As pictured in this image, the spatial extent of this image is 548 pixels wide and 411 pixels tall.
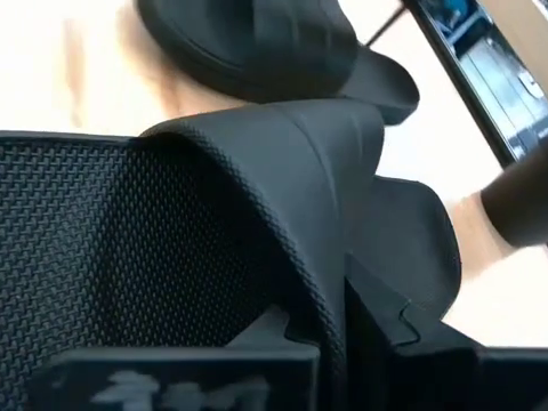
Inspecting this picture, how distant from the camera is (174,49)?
204 millimetres

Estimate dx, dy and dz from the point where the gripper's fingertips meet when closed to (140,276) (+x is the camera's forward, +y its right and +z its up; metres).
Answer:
(0.002, -0.055, -0.002)

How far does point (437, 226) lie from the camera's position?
0.336m

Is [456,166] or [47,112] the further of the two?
[456,166]

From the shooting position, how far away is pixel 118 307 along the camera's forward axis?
0.354 feet

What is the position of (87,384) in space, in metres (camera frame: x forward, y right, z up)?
(0.036, -0.018, -0.017)

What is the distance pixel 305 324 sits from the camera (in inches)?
2.53

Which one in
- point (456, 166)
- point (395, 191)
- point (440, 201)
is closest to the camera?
point (395, 191)

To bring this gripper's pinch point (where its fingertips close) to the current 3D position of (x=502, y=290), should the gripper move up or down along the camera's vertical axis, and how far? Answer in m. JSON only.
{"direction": "down", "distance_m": 0.068}

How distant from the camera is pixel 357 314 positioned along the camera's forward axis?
7.3 cm

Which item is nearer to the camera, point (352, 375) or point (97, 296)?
point (352, 375)

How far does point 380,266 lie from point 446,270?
3.66 inches

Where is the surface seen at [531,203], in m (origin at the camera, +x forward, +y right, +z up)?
(0.384, 0.279, 0.002)

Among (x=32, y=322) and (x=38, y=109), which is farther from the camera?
(x=38, y=109)

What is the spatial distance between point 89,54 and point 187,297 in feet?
0.497

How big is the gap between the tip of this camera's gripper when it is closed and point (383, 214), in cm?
19.4

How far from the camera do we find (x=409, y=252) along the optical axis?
11.27 inches

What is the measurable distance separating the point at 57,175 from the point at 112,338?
0.160 feet

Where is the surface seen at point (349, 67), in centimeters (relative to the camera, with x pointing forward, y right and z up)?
(27.5, 5.7, 10.3)

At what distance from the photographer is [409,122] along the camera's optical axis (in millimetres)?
420

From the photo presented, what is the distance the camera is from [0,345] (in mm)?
94

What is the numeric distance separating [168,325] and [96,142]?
58 mm

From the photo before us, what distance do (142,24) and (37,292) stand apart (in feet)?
0.608

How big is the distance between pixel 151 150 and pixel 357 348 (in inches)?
3.11

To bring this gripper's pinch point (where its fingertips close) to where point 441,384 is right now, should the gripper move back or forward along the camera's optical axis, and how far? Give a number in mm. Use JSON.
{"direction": "back", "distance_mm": 67}

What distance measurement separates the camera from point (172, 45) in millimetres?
202

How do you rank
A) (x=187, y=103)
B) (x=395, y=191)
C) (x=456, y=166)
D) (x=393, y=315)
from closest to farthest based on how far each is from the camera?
(x=393, y=315) → (x=187, y=103) → (x=395, y=191) → (x=456, y=166)
